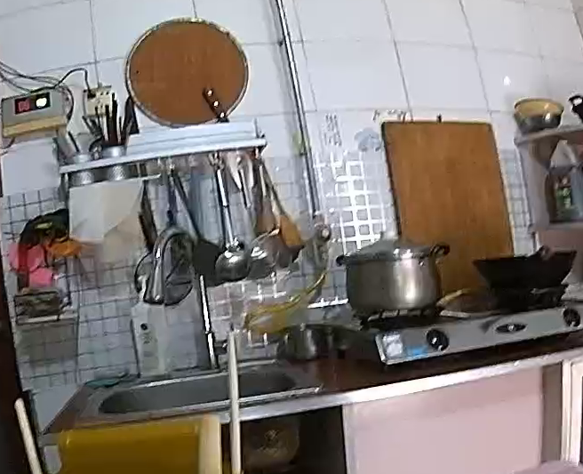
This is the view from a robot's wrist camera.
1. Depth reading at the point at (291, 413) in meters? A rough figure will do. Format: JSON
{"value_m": 1.1}
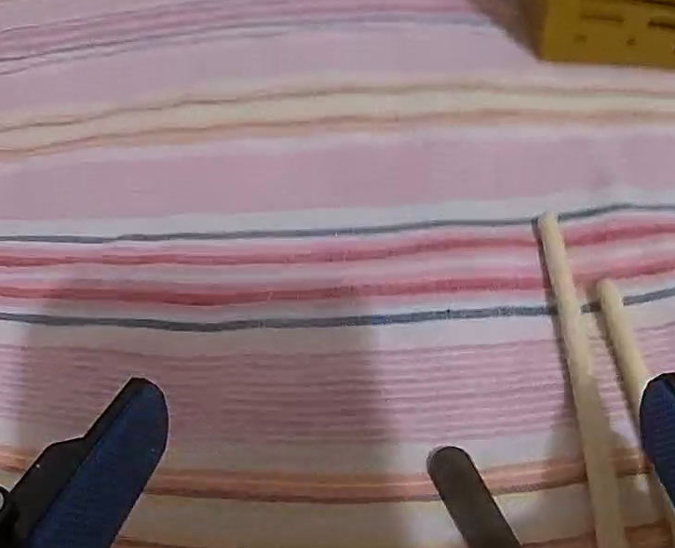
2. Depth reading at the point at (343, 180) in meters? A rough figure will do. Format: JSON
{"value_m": 0.2}
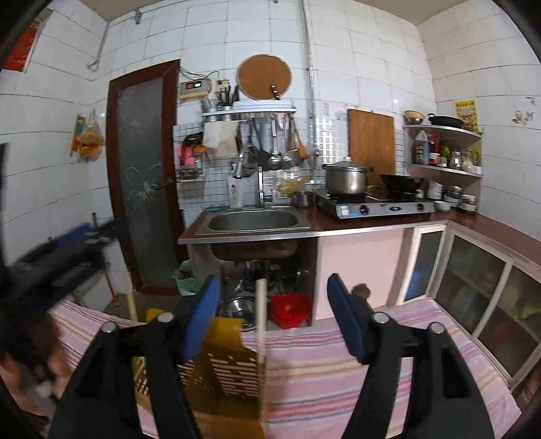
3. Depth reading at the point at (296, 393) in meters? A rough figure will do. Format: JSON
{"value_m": 0.2}
